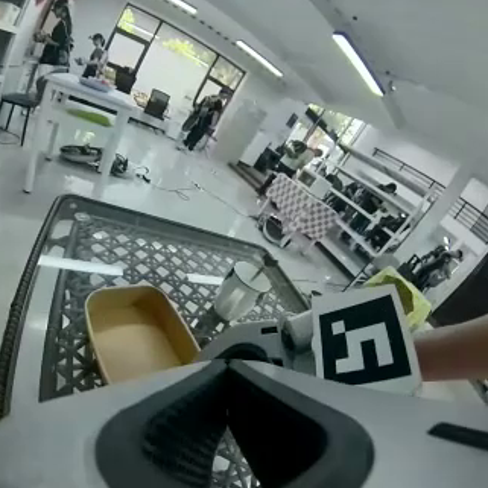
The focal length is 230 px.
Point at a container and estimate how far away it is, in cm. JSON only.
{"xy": [137, 332], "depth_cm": 28.4}
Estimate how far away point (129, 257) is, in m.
0.412
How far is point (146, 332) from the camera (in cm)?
29.1
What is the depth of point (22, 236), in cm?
101.4
